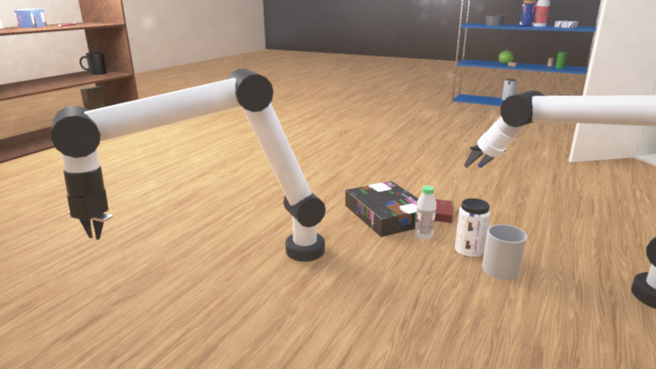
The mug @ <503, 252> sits 102 centimeters from the camera.
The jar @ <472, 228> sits 110 centimeters from the camera.
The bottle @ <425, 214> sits 119 centimeters from the camera.
